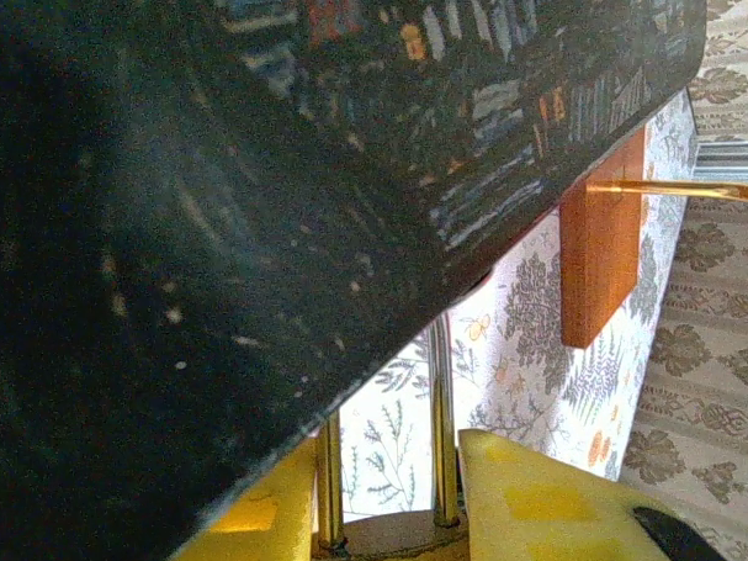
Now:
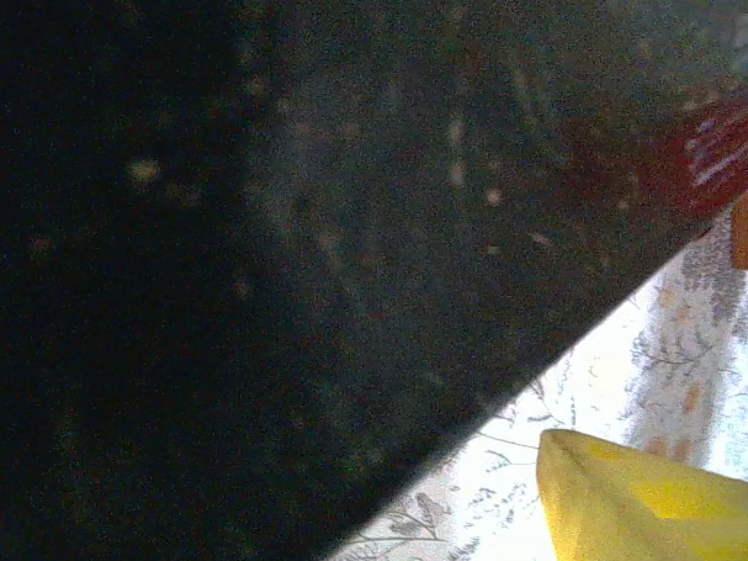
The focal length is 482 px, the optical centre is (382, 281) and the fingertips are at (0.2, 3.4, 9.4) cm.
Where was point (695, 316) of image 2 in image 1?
[529, 387]
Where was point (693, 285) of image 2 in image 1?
[527, 361]
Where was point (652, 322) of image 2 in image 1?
[489, 395]
